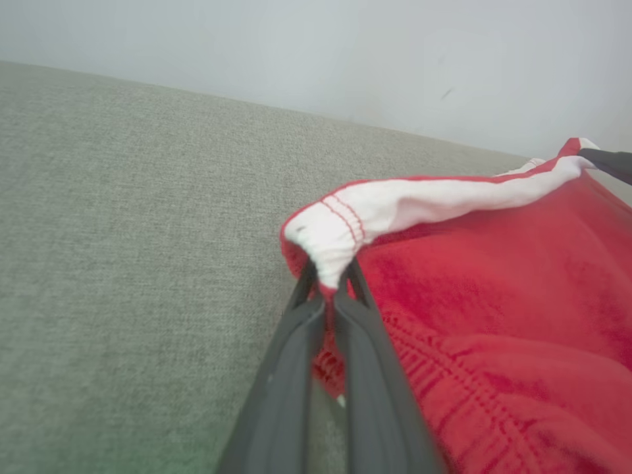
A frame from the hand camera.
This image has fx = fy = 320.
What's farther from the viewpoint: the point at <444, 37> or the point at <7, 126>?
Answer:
point at <444, 37>
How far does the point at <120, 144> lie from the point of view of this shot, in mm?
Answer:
177
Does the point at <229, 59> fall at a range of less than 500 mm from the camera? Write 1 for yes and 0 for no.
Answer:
1
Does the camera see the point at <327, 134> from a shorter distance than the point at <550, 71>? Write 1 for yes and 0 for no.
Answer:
1
